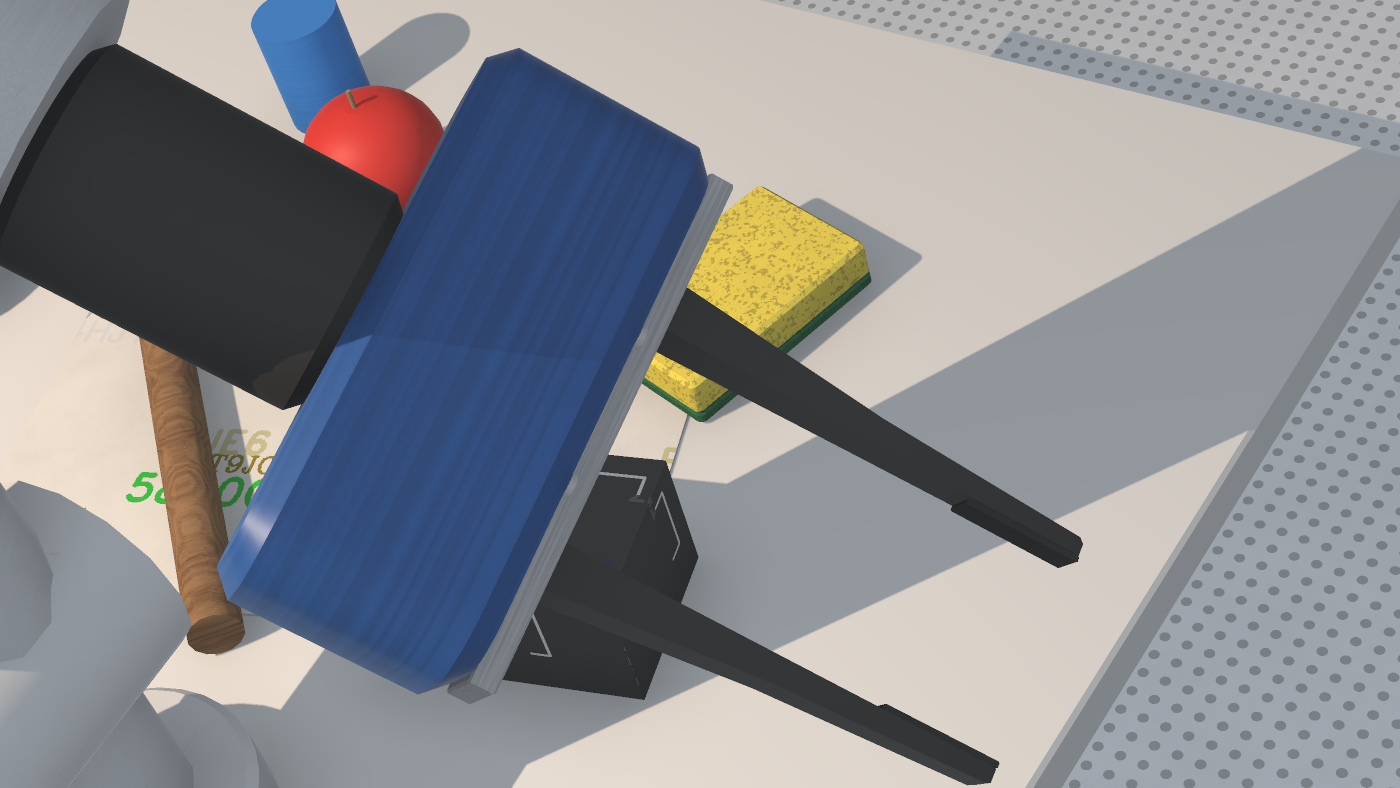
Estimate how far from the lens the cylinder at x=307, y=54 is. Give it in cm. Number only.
118.2

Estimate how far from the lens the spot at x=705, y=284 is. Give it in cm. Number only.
104.2

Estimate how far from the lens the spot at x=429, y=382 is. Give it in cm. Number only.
43.6

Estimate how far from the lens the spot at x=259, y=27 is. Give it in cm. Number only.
118.8

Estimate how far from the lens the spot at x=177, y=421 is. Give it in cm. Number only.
105.6

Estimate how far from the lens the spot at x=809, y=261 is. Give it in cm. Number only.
103.7

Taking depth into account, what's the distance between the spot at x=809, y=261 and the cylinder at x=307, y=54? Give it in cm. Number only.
31.3

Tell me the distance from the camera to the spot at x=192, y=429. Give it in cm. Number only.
105.4

